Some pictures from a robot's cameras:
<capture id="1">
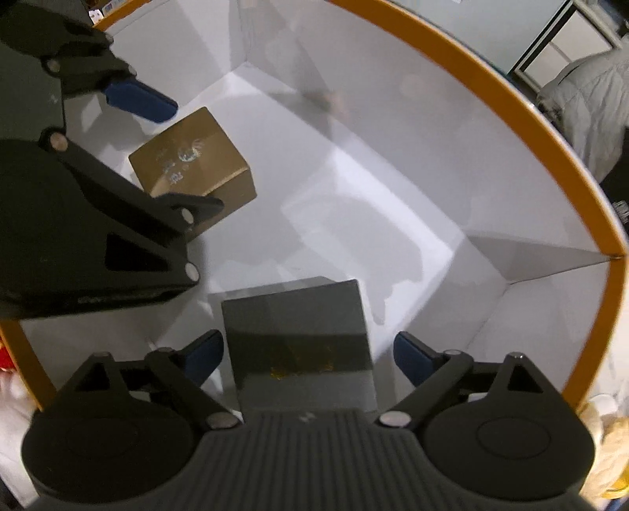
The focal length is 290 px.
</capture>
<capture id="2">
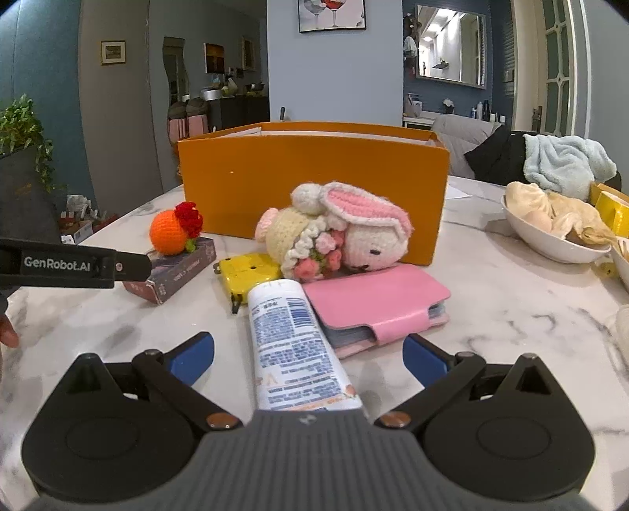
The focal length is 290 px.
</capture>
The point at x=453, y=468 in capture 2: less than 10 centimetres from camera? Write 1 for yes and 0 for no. 1
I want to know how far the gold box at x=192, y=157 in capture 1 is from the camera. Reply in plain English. 15.5 centimetres.
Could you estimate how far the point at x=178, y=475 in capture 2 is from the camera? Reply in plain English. The point at x=178, y=475 in capture 2 sits about 3.9 centimetres away.
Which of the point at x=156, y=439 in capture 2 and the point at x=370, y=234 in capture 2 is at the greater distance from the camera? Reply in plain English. Looks like the point at x=370, y=234 in capture 2.
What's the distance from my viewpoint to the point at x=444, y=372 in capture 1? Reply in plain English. Roughly 7.7 centimetres from the viewpoint.
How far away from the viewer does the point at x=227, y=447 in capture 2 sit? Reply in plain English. I'd estimate 4.8 centimetres.
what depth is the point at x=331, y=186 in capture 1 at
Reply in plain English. It's 20.1 centimetres away.
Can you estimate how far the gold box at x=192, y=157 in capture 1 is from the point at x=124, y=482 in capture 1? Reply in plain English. approx 16.5 centimetres
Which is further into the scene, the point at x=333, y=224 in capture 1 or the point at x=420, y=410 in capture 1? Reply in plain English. That would be the point at x=333, y=224 in capture 1.
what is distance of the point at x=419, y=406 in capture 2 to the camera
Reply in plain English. The point at x=419, y=406 in capture 2 sits about 6.3 centimetres away.
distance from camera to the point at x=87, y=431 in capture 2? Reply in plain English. Roughly 4.3 centimetres from the viewpoint.
